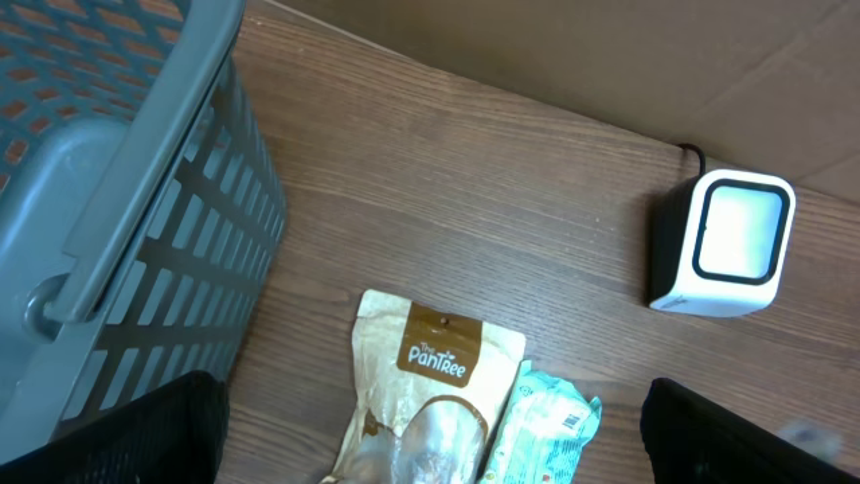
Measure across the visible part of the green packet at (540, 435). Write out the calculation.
Physical span ~ 7.4 cm
Opposite edges: (502, 421), (581, 450)
Span in the image = sqrt((581 - 502)**2 + (450 - 421)**2) = 84 px
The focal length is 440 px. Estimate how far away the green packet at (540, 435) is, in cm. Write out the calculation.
Depth = focal length * physical span / span in the image = 440 * 7.4 / 84 = 38.8 cm
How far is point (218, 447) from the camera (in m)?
0.098
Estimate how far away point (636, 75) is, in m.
0.392
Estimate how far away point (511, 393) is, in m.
0.382
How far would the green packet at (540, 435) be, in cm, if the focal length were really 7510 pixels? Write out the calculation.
Depth = focal length * physical span / span in the image = 7510 * 7.4 / 84 = 661.6 cm
